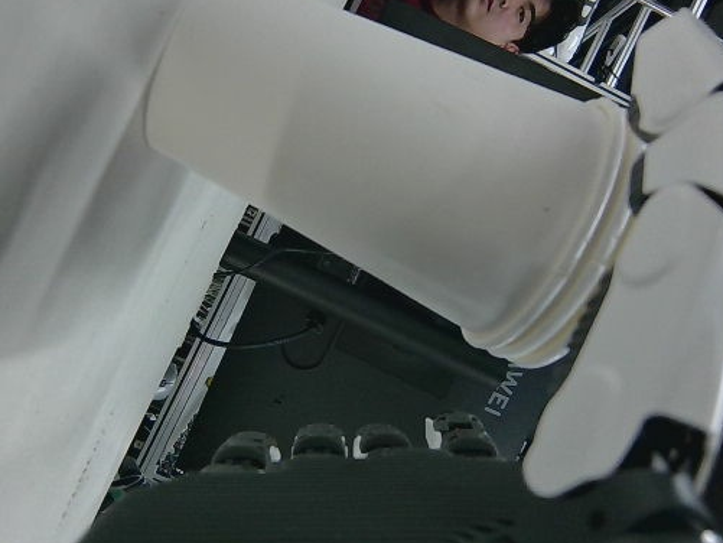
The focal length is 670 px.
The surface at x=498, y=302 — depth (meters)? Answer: Around 0.163 metres
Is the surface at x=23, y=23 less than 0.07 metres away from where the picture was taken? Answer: No
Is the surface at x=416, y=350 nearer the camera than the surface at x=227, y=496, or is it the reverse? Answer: The surface at x=227, y=496
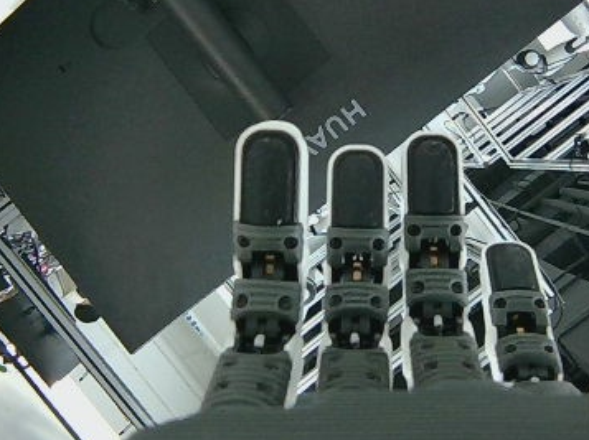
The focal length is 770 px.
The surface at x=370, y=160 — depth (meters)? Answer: Around 0.219 metres
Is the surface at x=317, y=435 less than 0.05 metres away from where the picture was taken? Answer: No
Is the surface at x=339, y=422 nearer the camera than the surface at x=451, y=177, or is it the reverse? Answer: The surface at x=339, y=422
